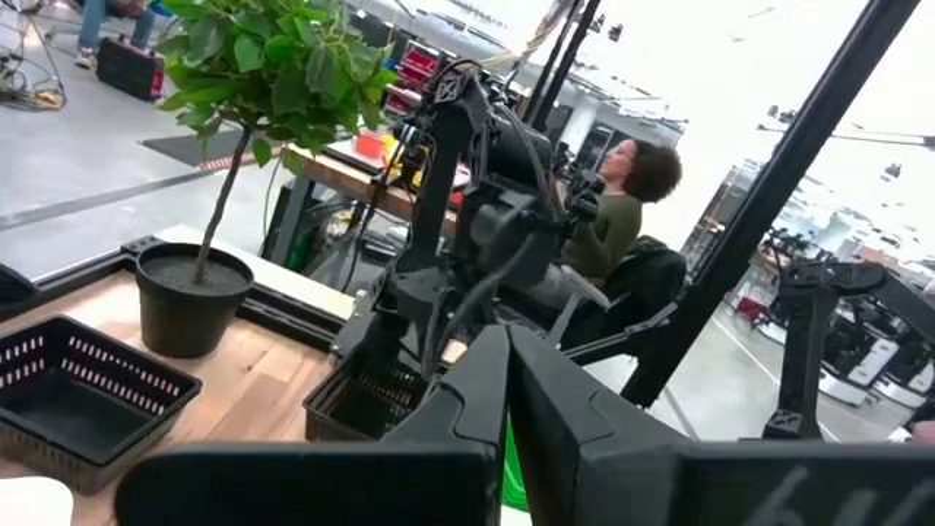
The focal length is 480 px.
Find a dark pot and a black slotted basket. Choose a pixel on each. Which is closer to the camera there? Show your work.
Dark pot: pixel (186, 309), depth ≈ 49.7 cm
Black slotted basket: pixel (95, 399), depth ≈ 44.3 cm
Comparison: 44.3 < 49.7
Closer to the camera: black slotted basket
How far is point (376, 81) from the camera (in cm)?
46.5
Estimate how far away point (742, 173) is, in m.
4.207
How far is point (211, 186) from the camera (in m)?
3.299
